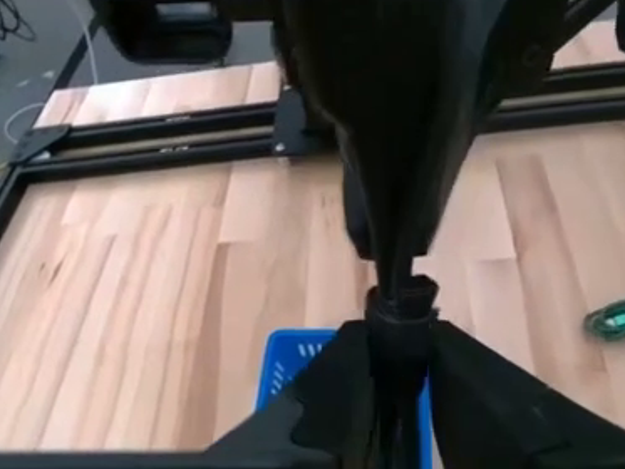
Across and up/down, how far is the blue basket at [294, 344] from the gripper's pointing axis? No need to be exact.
It's 2 inches left and 6 inches down.

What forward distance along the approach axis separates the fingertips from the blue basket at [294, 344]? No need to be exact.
10 inches from the fingertips.

